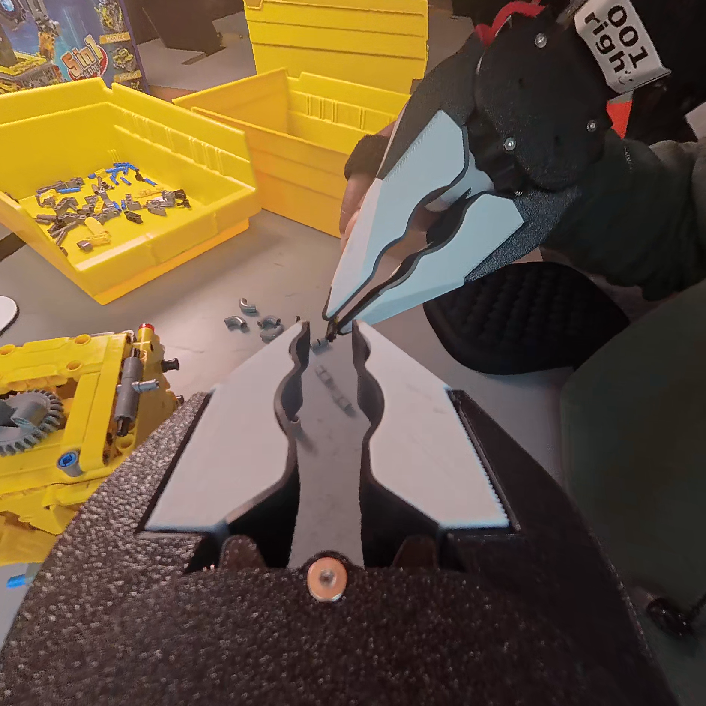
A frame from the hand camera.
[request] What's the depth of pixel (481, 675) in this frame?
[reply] 4.3 centimetres
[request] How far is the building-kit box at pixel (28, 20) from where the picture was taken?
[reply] 39.9 centimetres
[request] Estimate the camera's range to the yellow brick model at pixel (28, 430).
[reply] 12.9 centimetres
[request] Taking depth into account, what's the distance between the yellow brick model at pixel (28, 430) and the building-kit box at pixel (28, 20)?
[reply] 56.4 centimetres
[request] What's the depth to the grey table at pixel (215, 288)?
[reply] 34.9 centimetres
